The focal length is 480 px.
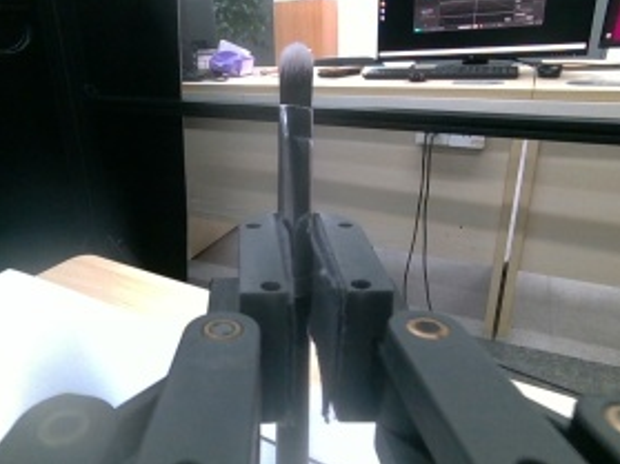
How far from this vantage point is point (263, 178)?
165.1 cm

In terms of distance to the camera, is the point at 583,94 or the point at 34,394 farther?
the point at 583,94

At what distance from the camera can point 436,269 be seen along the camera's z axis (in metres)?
1.68

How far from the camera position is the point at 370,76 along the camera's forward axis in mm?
1522

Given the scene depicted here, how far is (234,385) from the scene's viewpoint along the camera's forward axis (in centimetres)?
6.0

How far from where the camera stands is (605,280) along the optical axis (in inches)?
52.71

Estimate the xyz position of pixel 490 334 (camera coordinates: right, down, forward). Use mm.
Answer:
(545, 313, 1559)

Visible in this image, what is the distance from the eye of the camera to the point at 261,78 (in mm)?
1656

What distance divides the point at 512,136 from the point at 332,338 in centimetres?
93.3

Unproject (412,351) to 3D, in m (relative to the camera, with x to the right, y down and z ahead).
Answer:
(0.014, 0.017, 0.070)

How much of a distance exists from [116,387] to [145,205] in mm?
1131

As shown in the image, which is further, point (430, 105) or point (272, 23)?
point (272, 23)

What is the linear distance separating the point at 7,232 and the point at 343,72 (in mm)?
1177

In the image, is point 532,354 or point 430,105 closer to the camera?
point 430,105

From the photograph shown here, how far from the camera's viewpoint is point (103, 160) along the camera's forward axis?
1.42 meters

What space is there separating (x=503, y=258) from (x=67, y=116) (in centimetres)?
131.5

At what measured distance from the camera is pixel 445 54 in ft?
5.25
